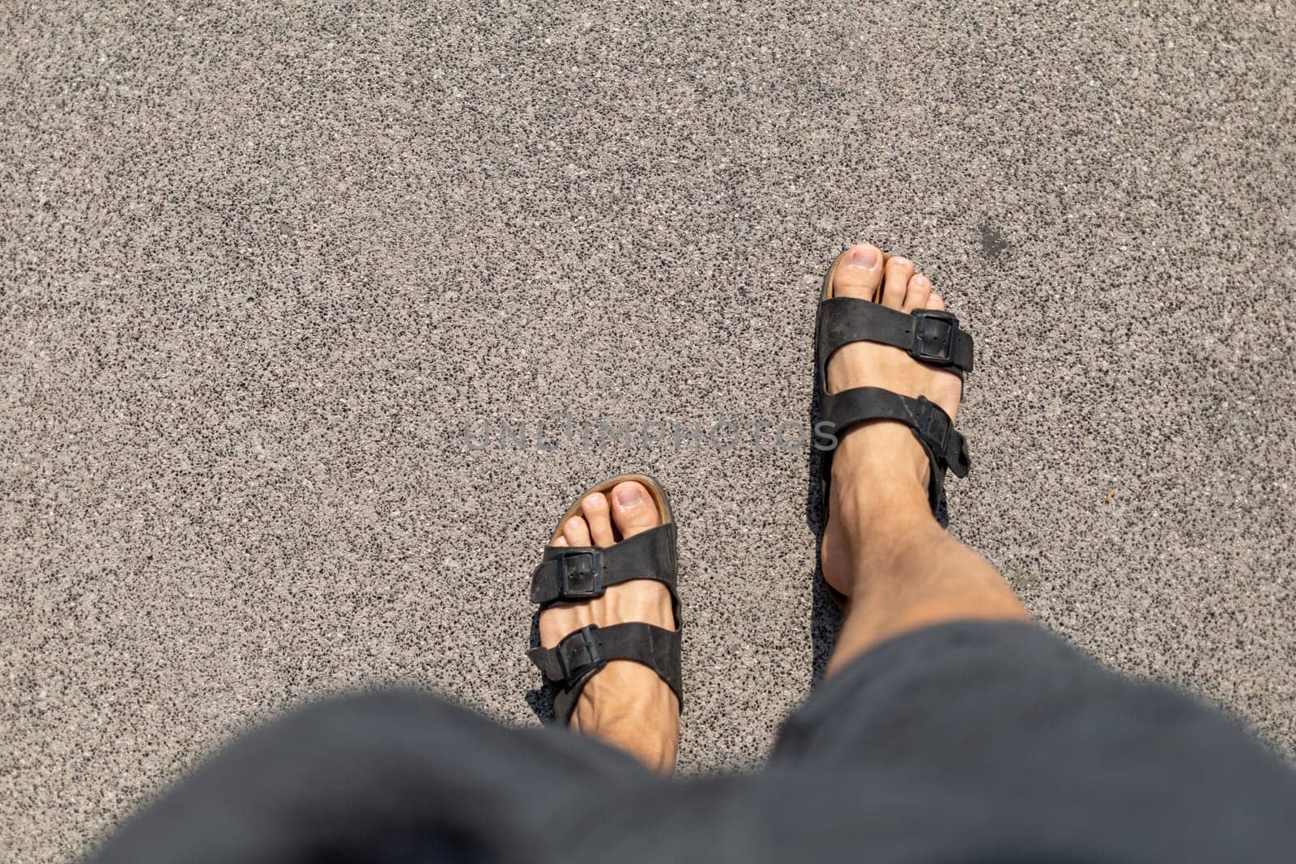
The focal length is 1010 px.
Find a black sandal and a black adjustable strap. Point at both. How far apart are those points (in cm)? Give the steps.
Black sandal: at (885, 403), depth: about 75.1 cm
Black adjustable strap: at (602, 653), depth: about 74.5 cm
Gap in the image plane: about 28.0 cm
Depth gap = 75.1 - 74.5 = 0.6 cm
Straight-line distance = sqrt(gap in the image plane^2 + depth gap^2) = sqrt(28.0^2 + 0.6^2) = 28.0 cm
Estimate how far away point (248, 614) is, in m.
0.754
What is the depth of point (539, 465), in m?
0.767
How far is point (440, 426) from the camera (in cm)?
76.7
